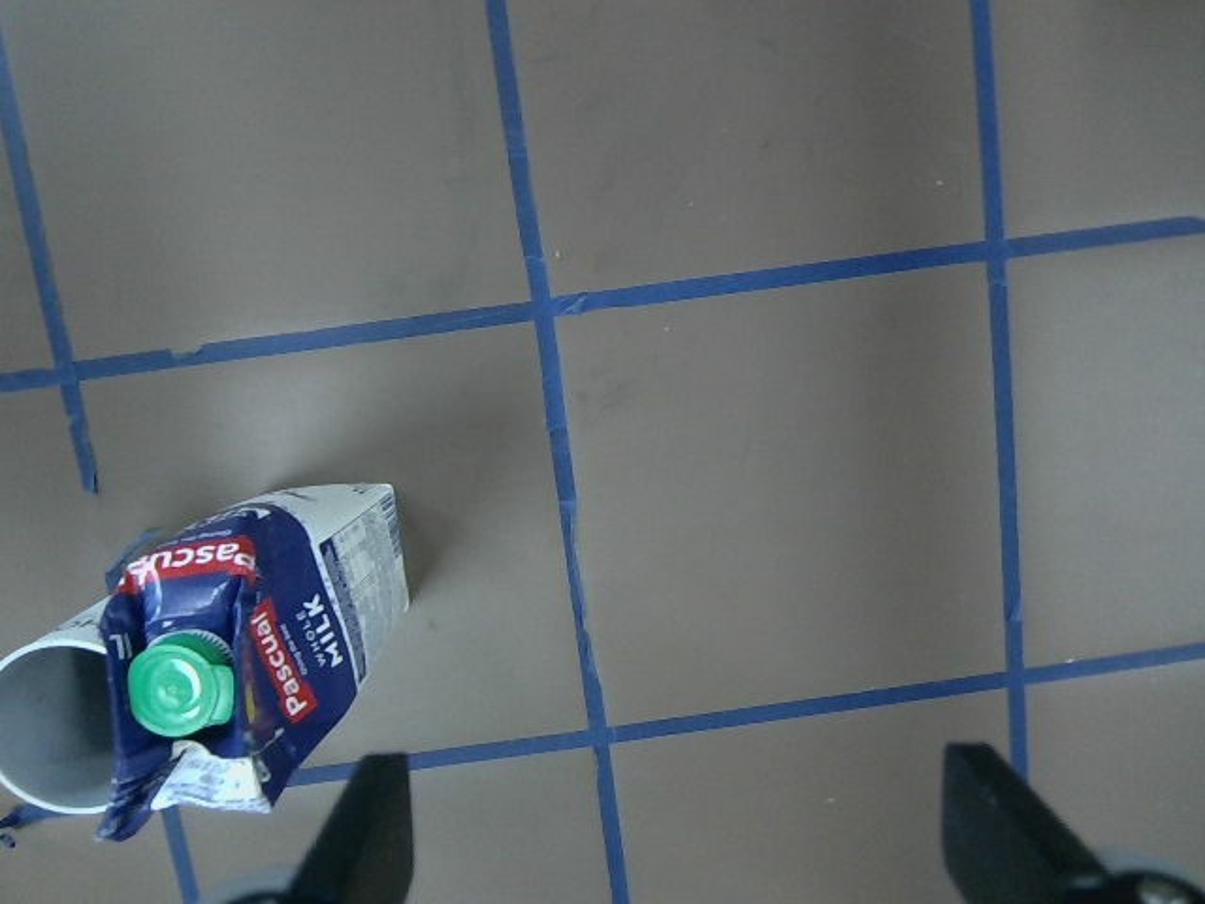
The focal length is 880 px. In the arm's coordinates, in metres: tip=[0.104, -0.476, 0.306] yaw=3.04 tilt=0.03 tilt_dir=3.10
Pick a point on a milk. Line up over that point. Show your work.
Milk: pixel (255, 650)
Where the gripper would land: (613, 497)
Gap right in the image ≈ -0.128 m
Gap up in the image ≈ -0.021 m
Image right, in the arm's axes = (cos(yaw), sin(yaw)) = (cos(3.04), sin(3.04)) = (-0.995, 0.101)
Image up, in the arm's axes = (-sin(yaw), cos(yaw)) = (-0.101, -0.995)
Move = gap right · image right + gap up · image up = -0.128 · (-0.995, 0.101) + (-0.021) · (-0.101, -0.995) = (0.129, 0.008) m
Target = tip + move = (0.104, -0.476) + (0.129, 0.008) = (0.233, -0.468) m
Distance to move = √(0.129² + 0.008²) = 0.129 m
Lined up already (within 0.02 m)? 0.129 ≥ 0.02, so no
